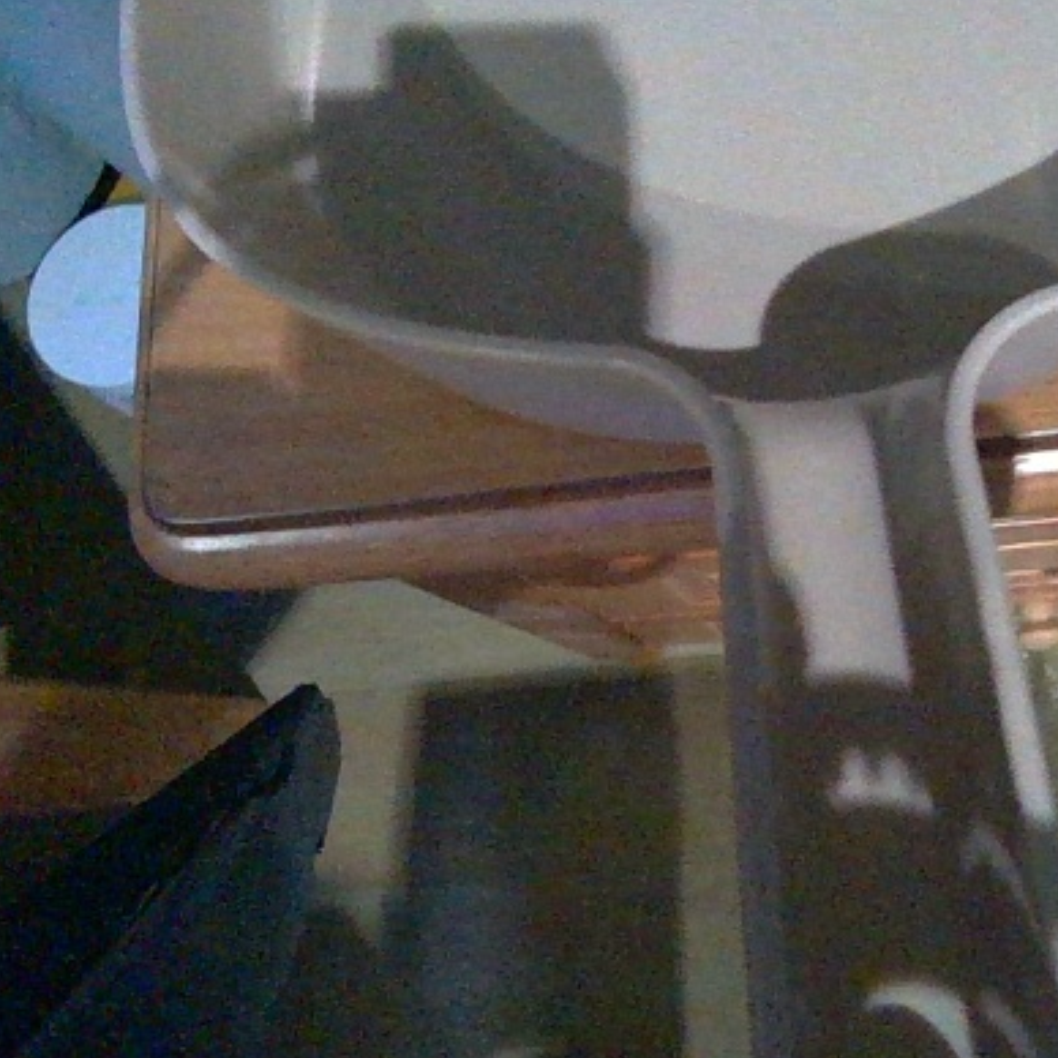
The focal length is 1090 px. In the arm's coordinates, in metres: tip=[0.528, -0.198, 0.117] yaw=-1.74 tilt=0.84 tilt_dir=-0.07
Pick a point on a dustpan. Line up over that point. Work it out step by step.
Dustpan: pixel (756, 55)
Spot straight below the gripper: (767, 747)
Gap right in the image ≈ -0.001 m
Gap up in the image ≈ 0.143 m
Image right, in the arm's axes = (cos(yaw), sin(yaw)) = (cos(-1.74), sin(-1.74)) = (-0.168, -0.986)
Image up, in the arm's axes = (-sin(yaw), cos(yaw)) = (0.986, -0.168)
Move = gap right × image right + gap up × image up = -0.001 × (-0.168, -0.986) + 0.143 × (0.986, -0.168) = (0.141, -0.023) m
Goal = tip + move = (0.528, -0.198) + (0.141, -0.023) = (0.669, -0.221) m
Length of the move = √(0.141² + (-0.023)²) = 0.143 m
Lined up before moving (within 0.02 m)? 0.143 ≥ 0.02, so no
